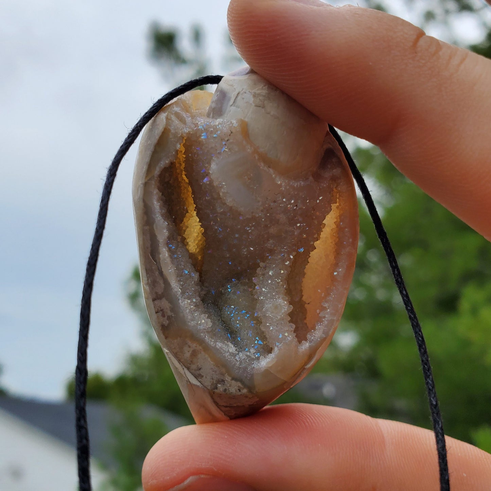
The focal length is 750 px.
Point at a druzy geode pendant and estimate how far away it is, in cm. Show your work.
Position in the image: (243, 242)
Edge pixels: (241, 72), (243, 414)
Apparent size = √((243 - 241)² + (414 - 72)²) = 342 px
Actual size ≈ 4.2 cm
Depth = focal length · actual size / apparent size = 750 · 4.2 / 342 = 9.2 cm
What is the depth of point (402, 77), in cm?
8.7
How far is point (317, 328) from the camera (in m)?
0.094
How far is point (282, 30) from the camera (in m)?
0.086
